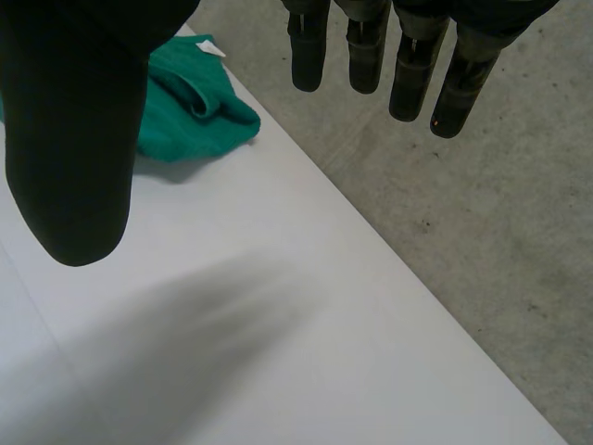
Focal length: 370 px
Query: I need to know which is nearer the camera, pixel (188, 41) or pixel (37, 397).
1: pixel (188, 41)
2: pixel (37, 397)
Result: 2
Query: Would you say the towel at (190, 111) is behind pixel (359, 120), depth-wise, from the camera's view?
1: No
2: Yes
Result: 1
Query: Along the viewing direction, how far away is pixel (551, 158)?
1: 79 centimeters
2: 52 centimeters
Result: 2
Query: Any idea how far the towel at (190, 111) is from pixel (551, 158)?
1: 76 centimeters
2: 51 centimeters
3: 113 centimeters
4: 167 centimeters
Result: 2
